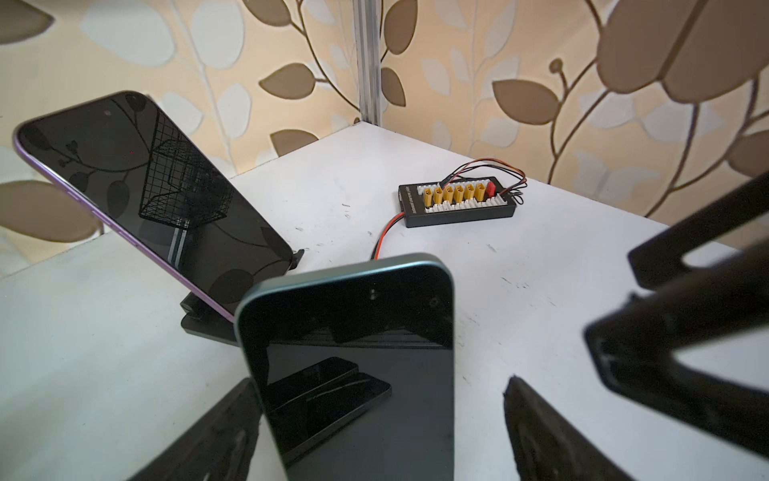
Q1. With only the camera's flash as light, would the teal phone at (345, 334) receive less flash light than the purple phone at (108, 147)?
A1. No.

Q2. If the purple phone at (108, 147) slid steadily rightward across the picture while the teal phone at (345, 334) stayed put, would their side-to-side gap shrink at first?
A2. Yes.

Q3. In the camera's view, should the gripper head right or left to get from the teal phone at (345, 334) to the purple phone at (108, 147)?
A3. Left.

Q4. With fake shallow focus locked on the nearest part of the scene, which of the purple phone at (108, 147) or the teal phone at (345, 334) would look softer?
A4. The purple phone.

